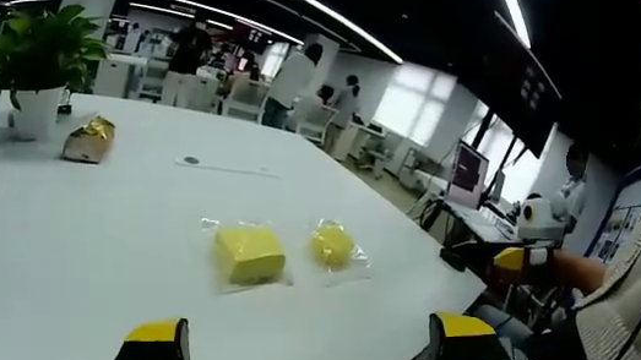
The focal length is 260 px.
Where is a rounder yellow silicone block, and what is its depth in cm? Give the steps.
Position in the image: (333, 245)
Endpoints: (310, 244), (353, 244)
Size in pixels = 353 - 310 = 43 px
Physical size ≈ 8.1 cm
Depth = focal length · physical size / size in pixels = 260 · 8.1 / 43 = 49.0 cm
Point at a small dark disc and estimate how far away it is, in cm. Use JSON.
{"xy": [193, 162], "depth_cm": 60.1}
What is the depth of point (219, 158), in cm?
69.2
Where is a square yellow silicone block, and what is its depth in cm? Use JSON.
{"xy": [249, 254], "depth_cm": 33.8}
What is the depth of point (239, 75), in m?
2.603
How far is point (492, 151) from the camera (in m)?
3.866
